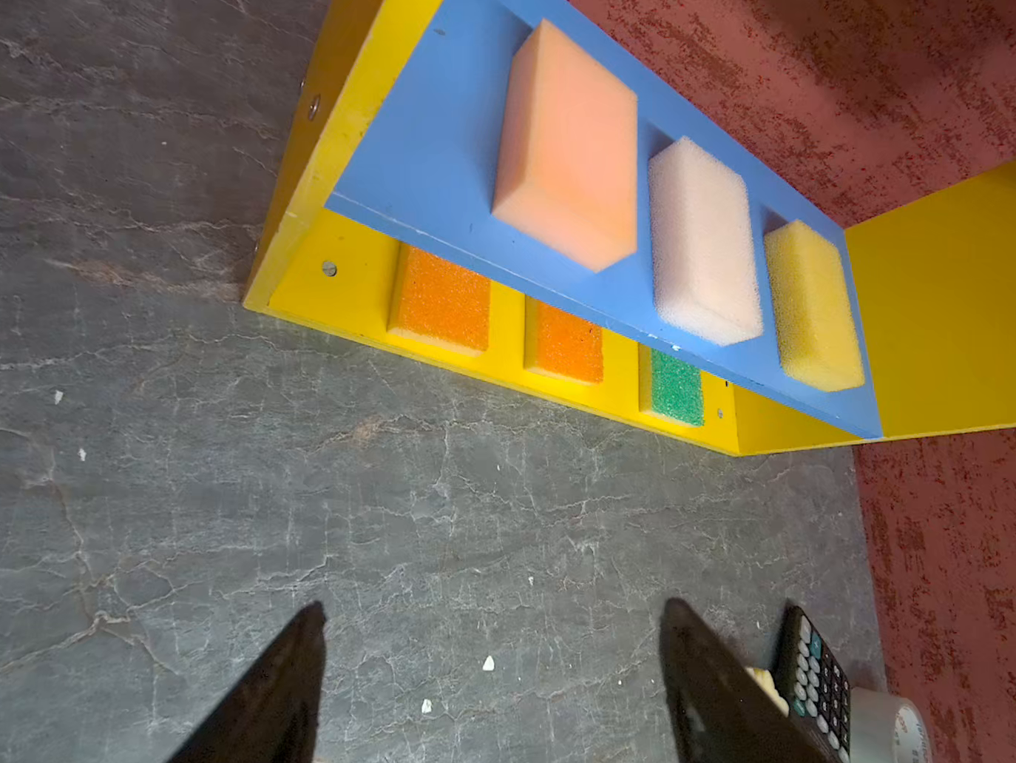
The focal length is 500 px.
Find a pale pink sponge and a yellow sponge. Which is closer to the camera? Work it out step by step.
Pale pink sponge: at (565, 192), depth ≈ 23.1 cm
Yellow sponge: at (821, 358), depth ≈ 35.1 cm
Depths: 23.1 < 35.1
Answer: pale pink sponge
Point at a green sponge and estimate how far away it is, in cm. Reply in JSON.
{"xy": [668, 380], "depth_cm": 47.1}
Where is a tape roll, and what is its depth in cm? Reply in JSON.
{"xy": [890, 747], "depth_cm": 50.4}
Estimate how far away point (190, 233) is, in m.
0.30
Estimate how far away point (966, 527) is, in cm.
64.5
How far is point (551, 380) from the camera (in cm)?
41.6
